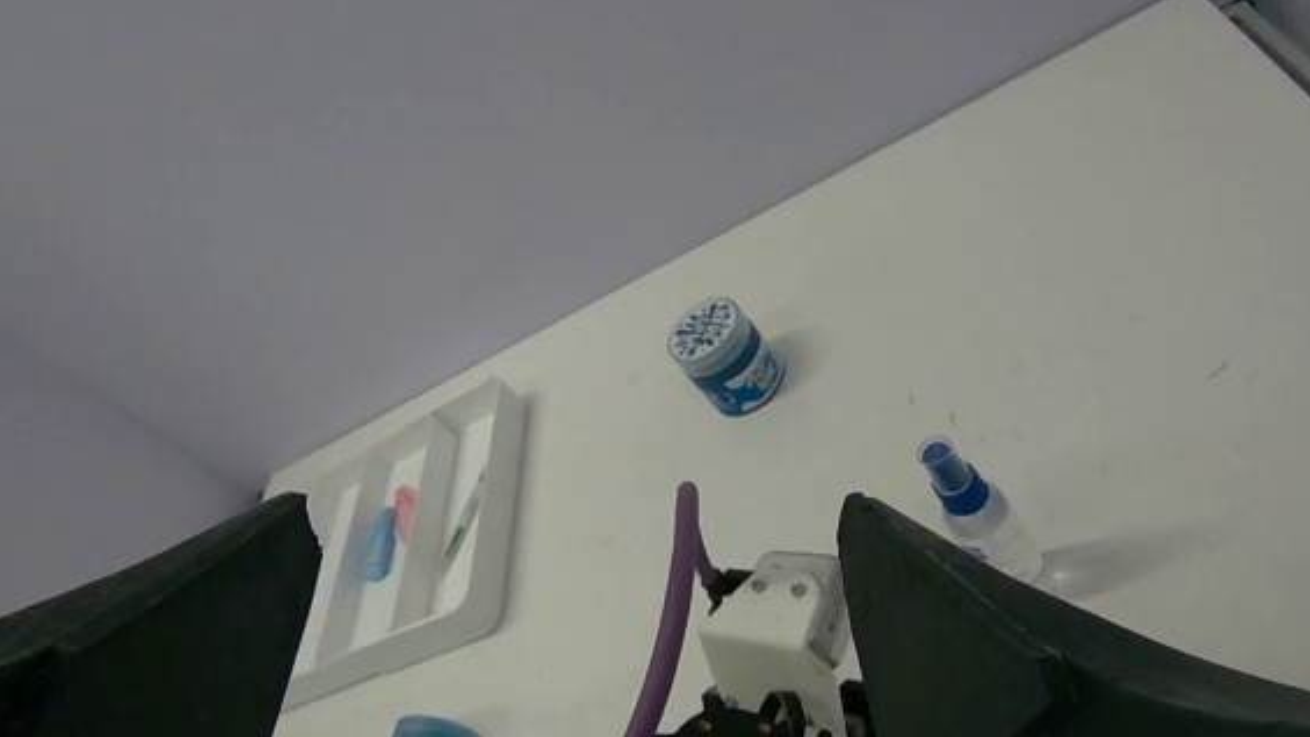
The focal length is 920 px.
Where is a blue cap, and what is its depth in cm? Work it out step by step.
Position in the image: (965, 491)
Edges: (925, 442), (975, 509)
Size in pixels = sqrt((975 - 925)^2 + (509 - 442)^2) = 84 px
Real size ≈ 4.2 cm
Distance = focal length * real size / size in pixels = 920 * 4.2 / 84 = 46.0 cm
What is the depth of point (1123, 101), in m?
0.670
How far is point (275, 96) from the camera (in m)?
0.799
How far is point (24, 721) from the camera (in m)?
0.076
